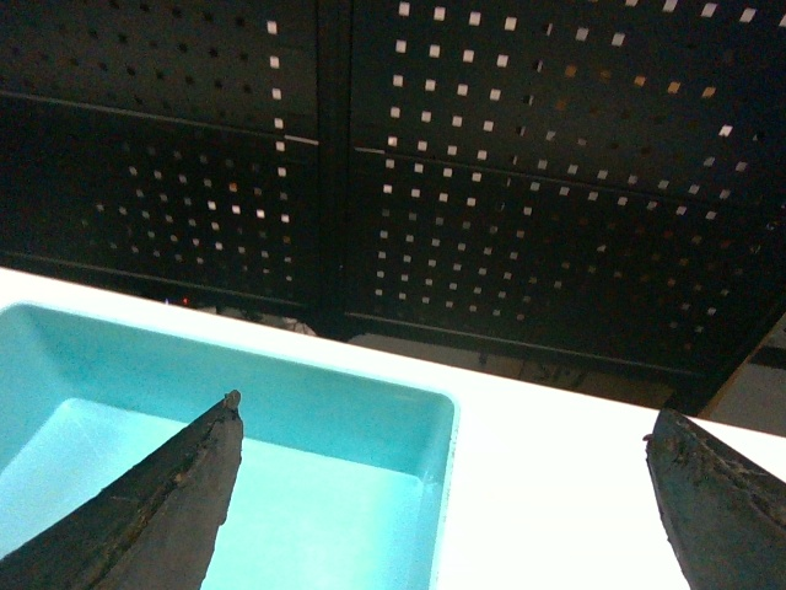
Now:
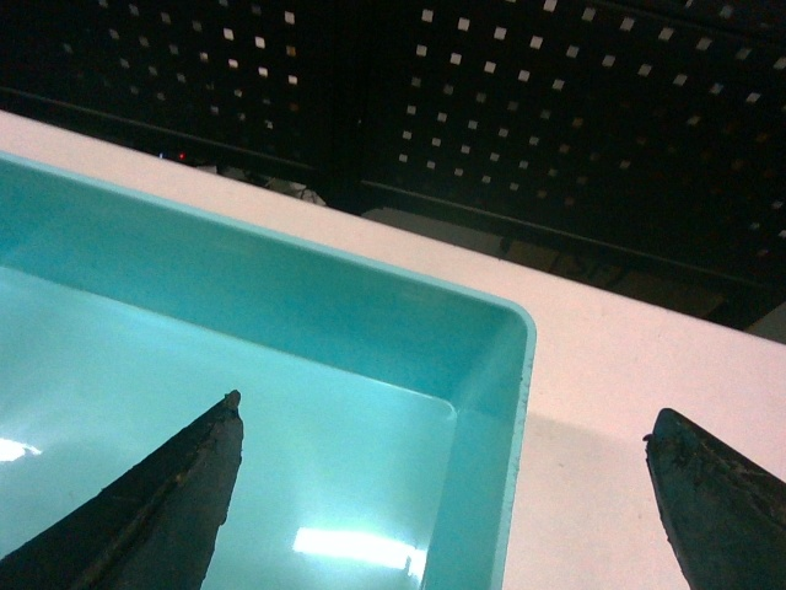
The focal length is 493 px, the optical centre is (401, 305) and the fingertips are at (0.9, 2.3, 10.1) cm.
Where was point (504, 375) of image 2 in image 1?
[444, 445]
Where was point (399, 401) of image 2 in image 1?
[378, 479]
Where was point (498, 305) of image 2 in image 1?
[433, 393]
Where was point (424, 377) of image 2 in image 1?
[394, 458]
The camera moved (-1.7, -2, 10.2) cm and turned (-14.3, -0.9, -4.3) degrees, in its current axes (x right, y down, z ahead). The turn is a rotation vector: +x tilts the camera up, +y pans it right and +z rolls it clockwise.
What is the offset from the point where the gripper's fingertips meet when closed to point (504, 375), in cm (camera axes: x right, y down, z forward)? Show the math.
Same point in image 1: (444, 445)
Lens distortion: small
With the camera's turn undone = (444, 445) rotated by (14.3, 0.9, 4.3) degrees = (444, 322)
Shift in x = 444 - 504 = -60 px
Pixels from centre = 444 - 401 = 43 px
Depth = (focal length × move right - pixels from centre × move ahead) / shift = (493 × (-1.7) - 43 × 10.2) / (-60) = (-838.1 - 438.6) / (-60) = -1276.7 / (-60) = 21.3 cm
Right of the camera = (x - centre x) × depth / focal length = (504 - 401) × 21.3 / 493 = 4.5 cm
Down from the camera = (y - centre y) × depth / focal length = (375 - 305) × 21.3 / 493 = 3.0 cm
From the fingertips = (right, down, depth) - fingertips = (4.5, 3.0, 21.3) - (0.9, 2.3, 10.1) = (3.6, 0.7, 11.2) cm
Between the fingers? no
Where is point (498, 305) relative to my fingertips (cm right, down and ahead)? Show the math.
Same point in image 1: (433, 393)
Lens distortion: small
With the camera's turn undone = (433, 393) rotated by (14.3, 0.9, 4.3) degrees = (438, 272)
Shift in x = 438 - 498 = -60 px
Pixels from centre = 438 - 401 = 37 px
Depth = (focal length × move right - pixels from centre × move ahead) / shift = (493 × (-1.7) - 37 × 10.2) / (-60) = (-838.1 - 377.4) / (-60) = -1215.5 / (-60) = 20.3 cm
Right of the camera = (x - centre x) × depth / focal length = (498 - 401) × 20.3 / 493 = 4.0 cm
Down from the camera = (y - centre y) × depth / focal length = (305 - 305) × 20.3 / 493 = 0.0 cm
From the fingertips = (right, down, depth) - fingertips = (4.0, 0.0, 20.3) - (0.9, 2.3, 10.1) = (3.1, -2.3, 10.2) cm
Between the fingers? no
